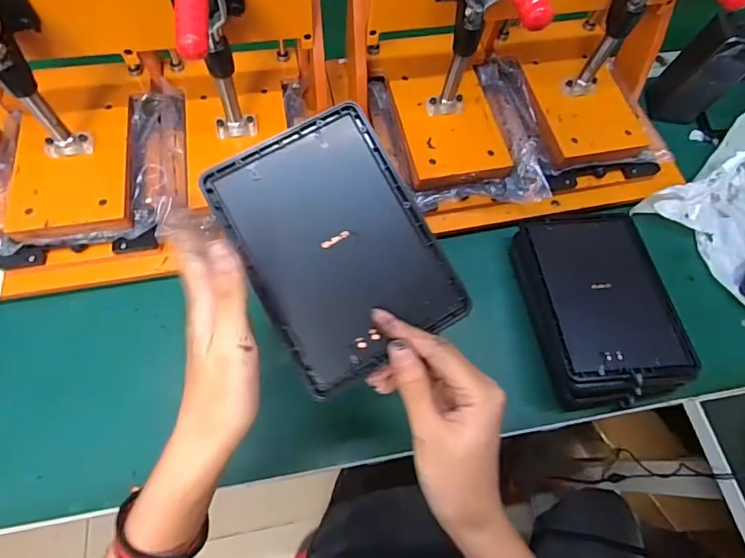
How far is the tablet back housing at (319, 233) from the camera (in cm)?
30.3
